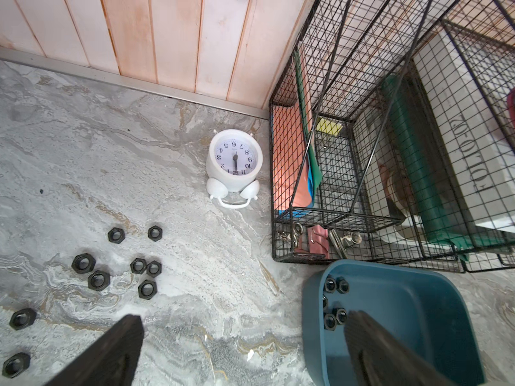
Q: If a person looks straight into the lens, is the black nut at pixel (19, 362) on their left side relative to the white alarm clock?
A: no
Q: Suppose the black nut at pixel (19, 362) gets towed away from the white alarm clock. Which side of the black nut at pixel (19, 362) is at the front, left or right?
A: left
